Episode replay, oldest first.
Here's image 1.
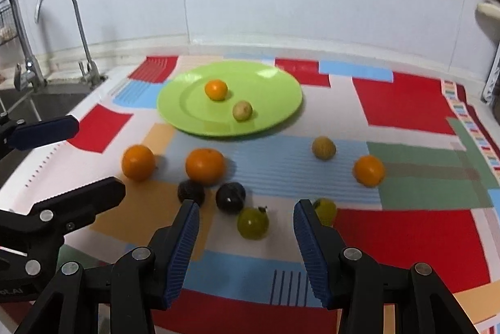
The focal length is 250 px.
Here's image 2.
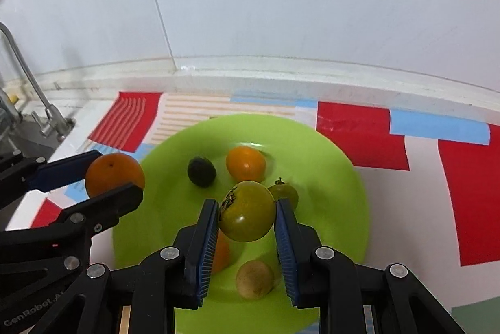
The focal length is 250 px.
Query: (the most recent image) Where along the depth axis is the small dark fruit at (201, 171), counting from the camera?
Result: 219 millimetres
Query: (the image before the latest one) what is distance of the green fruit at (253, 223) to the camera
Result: 196 millimetres
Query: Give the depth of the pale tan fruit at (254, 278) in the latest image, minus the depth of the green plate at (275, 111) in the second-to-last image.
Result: -194 millimetres
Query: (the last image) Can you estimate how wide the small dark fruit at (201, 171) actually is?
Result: 28 millimetres
